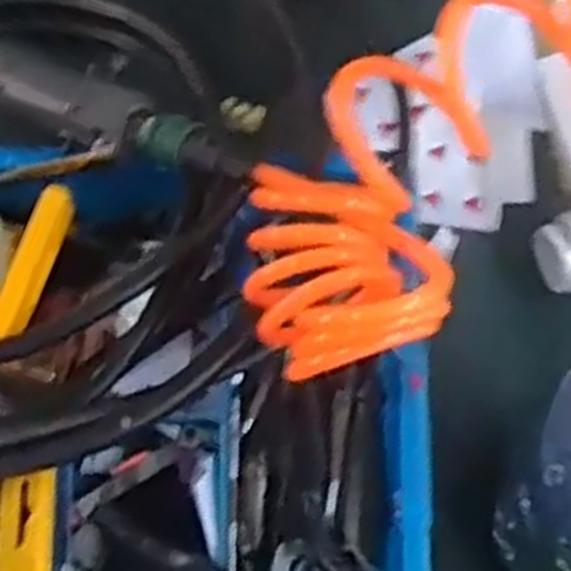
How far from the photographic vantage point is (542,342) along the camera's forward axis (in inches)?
23.98

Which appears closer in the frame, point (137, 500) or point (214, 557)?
point (214, 557)

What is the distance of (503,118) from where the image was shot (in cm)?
61.3

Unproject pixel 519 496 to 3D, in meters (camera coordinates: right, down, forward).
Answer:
(0.121, 0.108, 0.514)

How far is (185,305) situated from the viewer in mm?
506

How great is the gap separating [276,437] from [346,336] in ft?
0.522

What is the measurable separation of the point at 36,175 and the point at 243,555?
227 mm

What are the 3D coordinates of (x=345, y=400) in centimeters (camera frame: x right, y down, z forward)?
(3.2, 6.0, 52.5)

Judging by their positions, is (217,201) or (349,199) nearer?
(349,199)

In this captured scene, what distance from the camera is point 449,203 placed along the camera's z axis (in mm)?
593

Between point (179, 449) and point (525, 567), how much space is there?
0.191 metres

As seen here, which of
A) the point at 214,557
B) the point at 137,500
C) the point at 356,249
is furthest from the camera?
the point at 137,500

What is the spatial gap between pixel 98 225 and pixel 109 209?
0.012 meters

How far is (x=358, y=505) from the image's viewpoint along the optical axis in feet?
1.669

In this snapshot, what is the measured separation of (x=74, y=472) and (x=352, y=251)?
216 mm

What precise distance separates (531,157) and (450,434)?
179 mm

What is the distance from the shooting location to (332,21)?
598 millimetres

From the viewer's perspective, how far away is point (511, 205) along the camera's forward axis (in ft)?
1.972

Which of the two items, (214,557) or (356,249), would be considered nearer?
(356,249)

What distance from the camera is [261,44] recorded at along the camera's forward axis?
0.549m

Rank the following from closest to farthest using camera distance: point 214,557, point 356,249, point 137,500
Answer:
point 356,249
point 214,557
point 137,500

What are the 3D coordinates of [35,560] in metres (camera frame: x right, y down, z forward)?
(-0.117, 0.129, 0.468)

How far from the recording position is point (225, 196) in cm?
49.4
